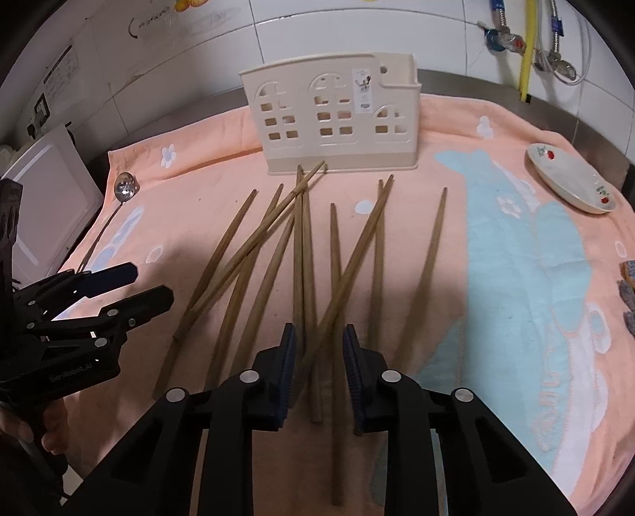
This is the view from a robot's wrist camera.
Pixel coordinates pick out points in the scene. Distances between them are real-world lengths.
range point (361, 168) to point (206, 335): 241mm
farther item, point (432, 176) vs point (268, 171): Point (268, 171)
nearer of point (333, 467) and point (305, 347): Point (333, 467)
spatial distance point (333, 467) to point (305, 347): 78mm
